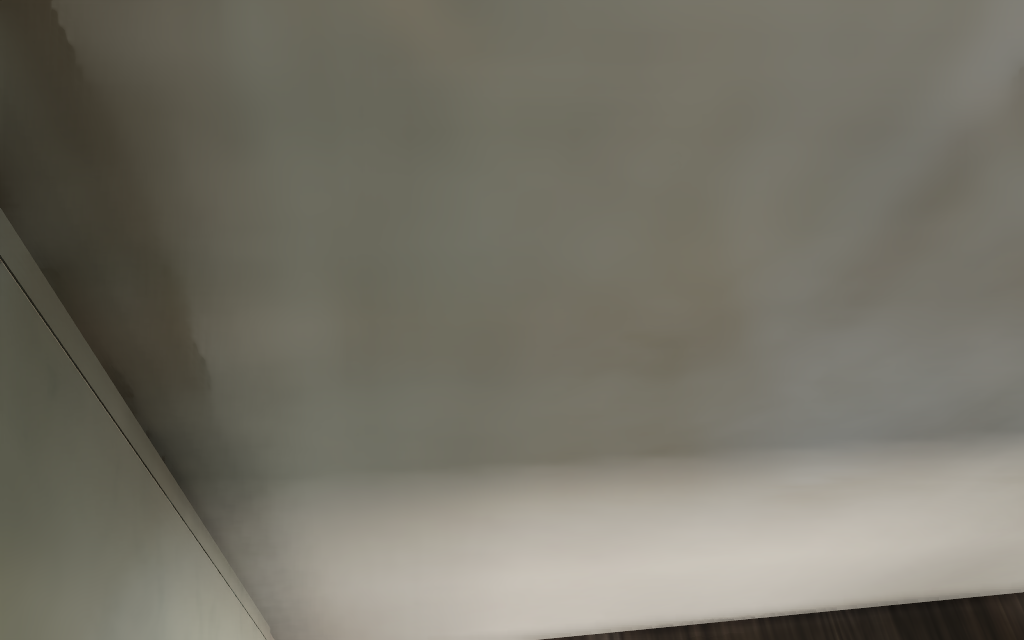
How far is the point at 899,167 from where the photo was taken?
170 mm

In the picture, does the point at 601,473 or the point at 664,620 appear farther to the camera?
the point at 664,620

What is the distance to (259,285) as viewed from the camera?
179 millimetres

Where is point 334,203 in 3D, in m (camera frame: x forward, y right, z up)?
(0.160, -0.036, 0.024)

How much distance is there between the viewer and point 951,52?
0.145 metres

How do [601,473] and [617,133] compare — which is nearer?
[617,133]

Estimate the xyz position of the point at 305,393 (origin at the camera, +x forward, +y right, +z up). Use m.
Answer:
(0.223, -0.059, -0.021)

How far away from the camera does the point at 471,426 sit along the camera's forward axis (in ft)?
0.829

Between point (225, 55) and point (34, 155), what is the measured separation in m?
0.043

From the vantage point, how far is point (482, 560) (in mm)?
374

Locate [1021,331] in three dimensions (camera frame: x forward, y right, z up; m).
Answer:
(0.241, 0.156, -0.004)

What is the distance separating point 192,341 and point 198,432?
5.1 centimetres

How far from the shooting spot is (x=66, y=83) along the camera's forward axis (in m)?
0.129

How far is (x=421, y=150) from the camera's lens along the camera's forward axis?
0.150 metres

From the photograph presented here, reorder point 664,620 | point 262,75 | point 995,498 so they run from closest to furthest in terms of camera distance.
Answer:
point 262,75 < point 995,498 < point 664,620

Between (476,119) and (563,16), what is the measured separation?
2.6 centimetres

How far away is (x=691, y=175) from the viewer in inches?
6.49

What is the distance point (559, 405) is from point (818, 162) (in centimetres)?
11.3

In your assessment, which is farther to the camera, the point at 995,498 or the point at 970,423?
the point at 995,498

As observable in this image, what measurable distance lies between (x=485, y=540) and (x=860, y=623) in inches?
14.45

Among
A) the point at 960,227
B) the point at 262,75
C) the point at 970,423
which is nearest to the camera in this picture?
the point at 262,75

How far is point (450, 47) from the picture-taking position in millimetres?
132

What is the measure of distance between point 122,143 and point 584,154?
8.6 cm
